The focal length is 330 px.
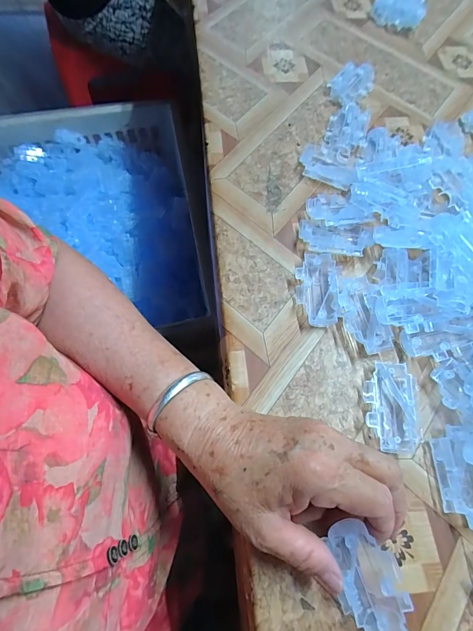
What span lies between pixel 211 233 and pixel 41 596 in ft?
0.983

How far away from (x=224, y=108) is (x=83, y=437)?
376mm

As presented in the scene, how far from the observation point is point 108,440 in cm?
23.0

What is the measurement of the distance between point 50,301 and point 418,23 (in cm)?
56.7

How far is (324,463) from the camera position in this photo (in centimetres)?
18.4

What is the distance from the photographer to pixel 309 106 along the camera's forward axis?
402mm

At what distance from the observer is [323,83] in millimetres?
413

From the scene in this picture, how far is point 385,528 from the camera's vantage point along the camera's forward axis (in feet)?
0.640

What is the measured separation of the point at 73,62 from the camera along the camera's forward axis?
88.6 centimetres

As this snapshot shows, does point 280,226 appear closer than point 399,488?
No

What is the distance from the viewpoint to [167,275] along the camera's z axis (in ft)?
2.313

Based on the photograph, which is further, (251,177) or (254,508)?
(251,177)

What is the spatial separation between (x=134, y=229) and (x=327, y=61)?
17.18 inches

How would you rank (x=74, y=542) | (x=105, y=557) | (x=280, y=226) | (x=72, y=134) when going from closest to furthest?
(x=74, y=542)
(x=105, y=557)
(x=280, y=226)
(x=72, y=134)

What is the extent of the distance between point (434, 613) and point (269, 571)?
0.112 metres

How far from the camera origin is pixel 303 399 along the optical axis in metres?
0.271

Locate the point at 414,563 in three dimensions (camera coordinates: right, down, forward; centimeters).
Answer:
(12.4, 17.3, 22.7)

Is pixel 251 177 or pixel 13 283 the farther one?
pixel 251 177

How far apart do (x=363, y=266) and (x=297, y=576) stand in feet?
0.851

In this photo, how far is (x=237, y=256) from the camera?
323mm

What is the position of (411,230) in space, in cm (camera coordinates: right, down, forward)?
(16.6, -8.0, 31.7)

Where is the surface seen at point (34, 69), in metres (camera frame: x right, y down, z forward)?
(-0.621, -0.758, 1.051)

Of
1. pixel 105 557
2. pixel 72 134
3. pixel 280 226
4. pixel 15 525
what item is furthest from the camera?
pixel 72 134
